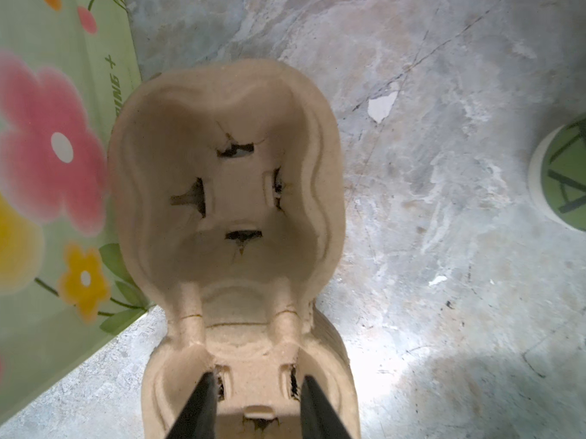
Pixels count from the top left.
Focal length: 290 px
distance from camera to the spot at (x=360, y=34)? roughly 19.6cm
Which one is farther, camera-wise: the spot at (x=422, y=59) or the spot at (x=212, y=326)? the spot at (x=422, y=59)
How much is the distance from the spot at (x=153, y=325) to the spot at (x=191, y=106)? roughly 16.1cm
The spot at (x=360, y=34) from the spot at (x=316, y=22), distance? roughly 3.0cm
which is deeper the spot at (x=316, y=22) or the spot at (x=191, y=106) the spot at (x=316, y=22)
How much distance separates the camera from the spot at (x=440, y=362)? roughly 20.6cm
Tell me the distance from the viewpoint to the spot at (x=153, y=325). roughly 21.0cm
